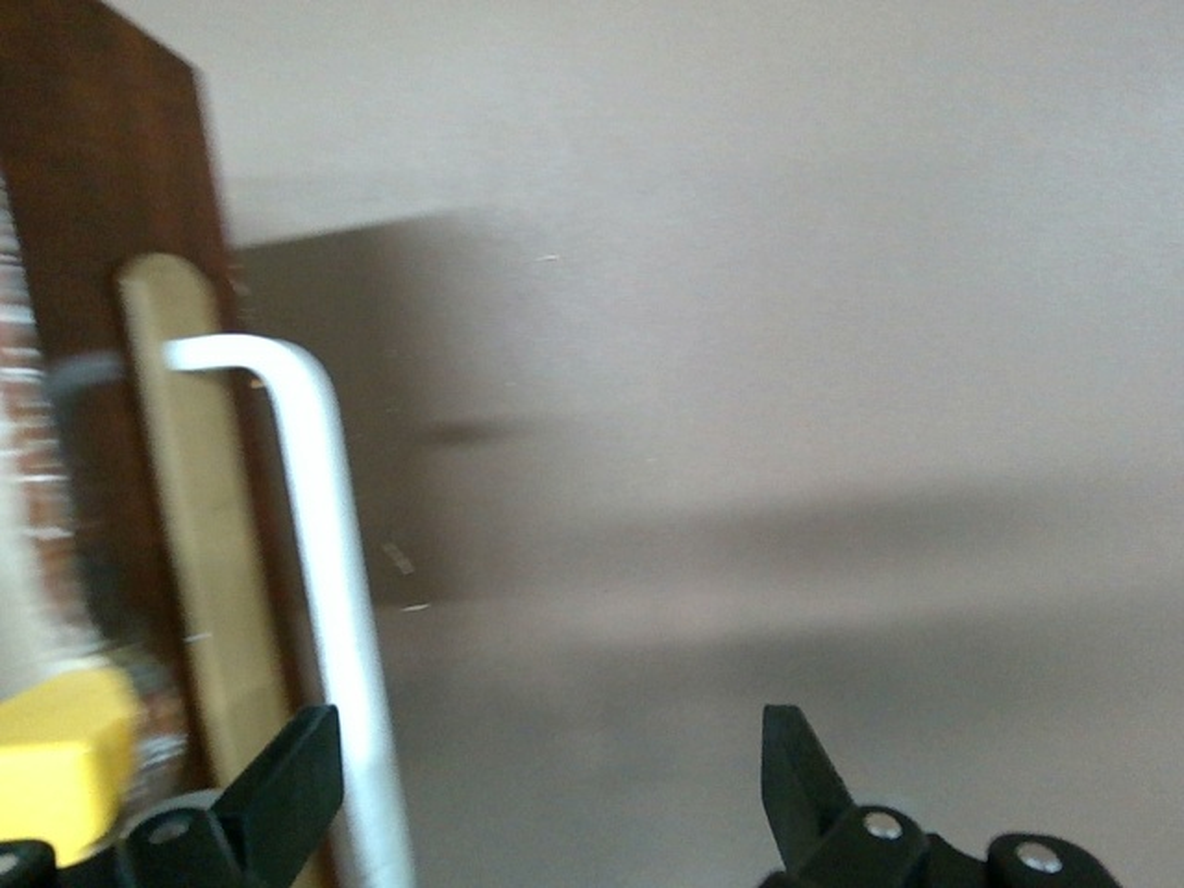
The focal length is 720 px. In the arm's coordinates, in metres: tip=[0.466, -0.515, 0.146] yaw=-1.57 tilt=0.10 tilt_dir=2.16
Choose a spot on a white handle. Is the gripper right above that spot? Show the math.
White handle: pixel (298, 383)
Spot straight below the gripper: (603, 543)
Error right in the image ~ -0.061 m
Error up in the image ~ 0.078 m
Image right, in the arm's axes = (cos(yaw), sin(yaw)) = (cos(-1.57), sin(-1.57)) = (0.001, -1.000)
Image up, in the arm's axes = (-sin(yaw), cos(yaw)) = (1.000, 0.001)
Move = error right * image right + error up * image up = -0.061 * (0.001, -1.000) + 0.078 * (1.000, 0.001) = (0.078, 0.061) m
Goal = tip + move = (0.466, -0.515) + (0.078, 0.061) = (0.544, -0.454) m
Length of the move = sqrt(0.078**2 + 0.061**2) = 0.099 m
Lined up (within 0.02 m)? 0.099 >= 0.02, so no
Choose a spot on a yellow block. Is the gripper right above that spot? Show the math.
Yellow block: pixel (67, 731)
Spot straight below the gripper: (603, 543)
Error right in the image ~ -0.091 m
Error up in the image ~ 0.012 m, after correcting for the viewing angle (in raw pixels, the point is below the landing spot)
Image right, in the arm's axes = (cos(yaw), sin(yaw)) = (cos(-1.57), sin(-1.57)) = (0.001, -1.000)
Image up, in the arm's axes = (-sin(yaw), cos(yaw)) = (1.000, 0.001)
Move = error right * image right + error up * image up = -0.091 * (0.001, -1.000) + 0.012 * (1.000, 0.001) = (0.012, 0.091) m
Goal = tip + move = (0.466, -0.515) + (0.012, 0.091) = (0.478, -0.424) m
Length of the move = sqrt(0.012**2 + 0.091**2) = 0.092 m
Lined up (within 0.02 m)? 0.092 >= 0.02, so no
